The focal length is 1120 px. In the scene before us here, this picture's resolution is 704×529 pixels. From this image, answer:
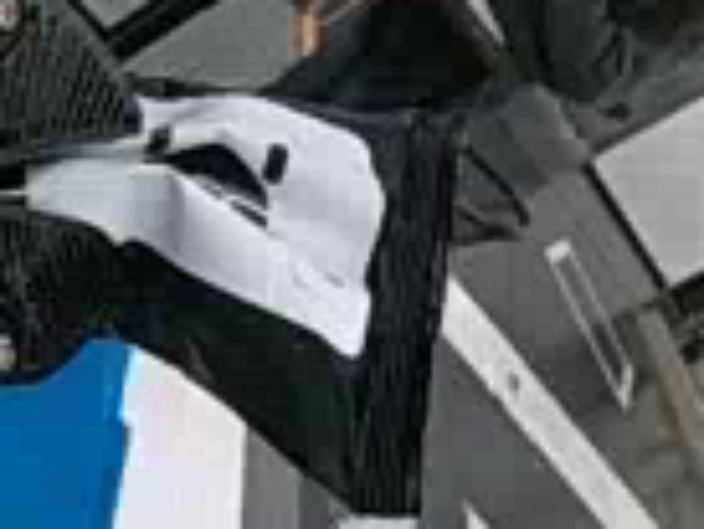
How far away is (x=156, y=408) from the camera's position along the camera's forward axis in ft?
2.467

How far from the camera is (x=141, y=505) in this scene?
0.690 meters

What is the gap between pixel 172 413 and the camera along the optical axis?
767 millimetres

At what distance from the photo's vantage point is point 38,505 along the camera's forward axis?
537mm

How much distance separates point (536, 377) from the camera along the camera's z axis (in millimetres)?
5070

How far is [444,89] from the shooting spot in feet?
5.476
